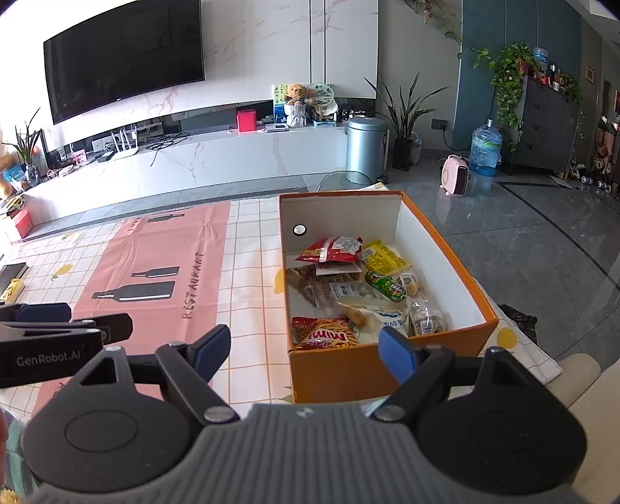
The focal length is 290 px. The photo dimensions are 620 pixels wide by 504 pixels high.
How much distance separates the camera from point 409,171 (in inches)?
79.17

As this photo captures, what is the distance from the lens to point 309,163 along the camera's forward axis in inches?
74.08

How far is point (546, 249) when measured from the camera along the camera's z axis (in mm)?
1261

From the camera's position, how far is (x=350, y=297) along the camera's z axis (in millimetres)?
374

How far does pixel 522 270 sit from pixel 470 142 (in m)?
1.714

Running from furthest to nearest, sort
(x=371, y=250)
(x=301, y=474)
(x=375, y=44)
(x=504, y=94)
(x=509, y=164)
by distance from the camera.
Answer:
(x=509, y=164), (x=504, y=94), (x=375, y=44), (x=371, y=250), (x=301, y=474)

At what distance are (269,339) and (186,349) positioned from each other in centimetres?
29.7

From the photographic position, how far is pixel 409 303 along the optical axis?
365 mm

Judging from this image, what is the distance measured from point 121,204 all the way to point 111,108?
2.399 ft

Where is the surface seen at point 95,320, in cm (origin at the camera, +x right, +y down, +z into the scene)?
(-12.8, 3.5, 14.0)

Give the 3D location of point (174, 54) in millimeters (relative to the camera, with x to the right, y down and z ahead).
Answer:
(-829, -1315, 1356)

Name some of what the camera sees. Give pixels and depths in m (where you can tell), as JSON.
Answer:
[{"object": "desk", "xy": [252, 310], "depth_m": 0.424}, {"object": "orange box", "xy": [387, 368]}, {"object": "snacks", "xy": [348, 287], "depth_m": 0.424}, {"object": "pink mat", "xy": [154, 279], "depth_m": 0.481}]

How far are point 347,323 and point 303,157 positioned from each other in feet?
5.507

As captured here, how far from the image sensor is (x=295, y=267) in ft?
1.645

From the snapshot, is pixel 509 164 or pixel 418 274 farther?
pixel 509 164

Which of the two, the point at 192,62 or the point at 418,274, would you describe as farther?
the point at 192,62

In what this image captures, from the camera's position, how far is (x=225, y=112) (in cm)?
182.7

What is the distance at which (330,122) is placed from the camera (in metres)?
1.848
